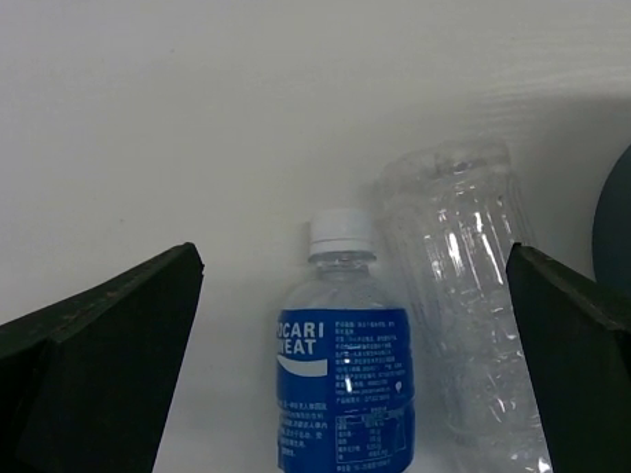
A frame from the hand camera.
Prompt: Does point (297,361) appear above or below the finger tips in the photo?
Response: below

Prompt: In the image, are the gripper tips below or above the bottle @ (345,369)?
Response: above

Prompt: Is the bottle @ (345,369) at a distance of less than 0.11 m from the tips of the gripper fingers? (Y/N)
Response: Y

